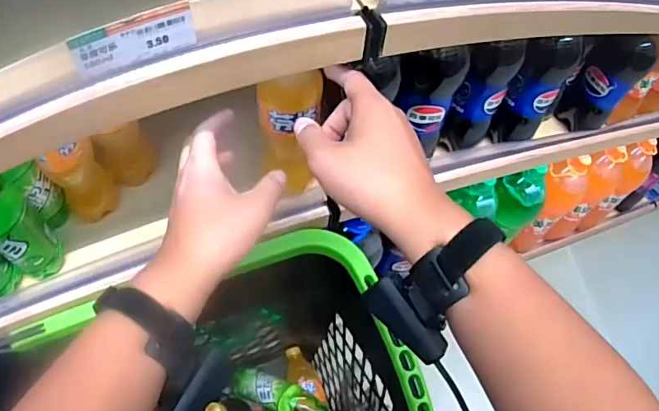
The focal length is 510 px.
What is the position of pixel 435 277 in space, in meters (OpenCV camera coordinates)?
(0.065, 0.042, 0.305)

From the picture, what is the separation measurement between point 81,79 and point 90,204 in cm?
28.0

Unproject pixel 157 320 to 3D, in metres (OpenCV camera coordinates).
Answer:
(-0.106, 0.070, 0.295)

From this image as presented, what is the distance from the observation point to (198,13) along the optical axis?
0.337 meters

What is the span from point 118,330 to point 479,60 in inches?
18.31

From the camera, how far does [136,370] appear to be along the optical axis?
277 millimetres

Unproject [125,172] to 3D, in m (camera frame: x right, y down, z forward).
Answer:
(-0.242, -0.047, 0.581)

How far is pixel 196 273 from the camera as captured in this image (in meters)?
0.332

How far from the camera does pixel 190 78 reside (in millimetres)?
328

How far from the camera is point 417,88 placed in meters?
0.531

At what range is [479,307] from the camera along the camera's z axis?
0.290 metres

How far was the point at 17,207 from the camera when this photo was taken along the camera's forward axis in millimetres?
445

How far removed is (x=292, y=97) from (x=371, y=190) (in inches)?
6.81

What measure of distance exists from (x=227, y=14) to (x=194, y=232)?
15.8 centimetres

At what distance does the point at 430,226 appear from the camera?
1.020 feet

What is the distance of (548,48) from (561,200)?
0.424 metres

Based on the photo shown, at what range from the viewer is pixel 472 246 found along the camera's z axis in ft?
0.963
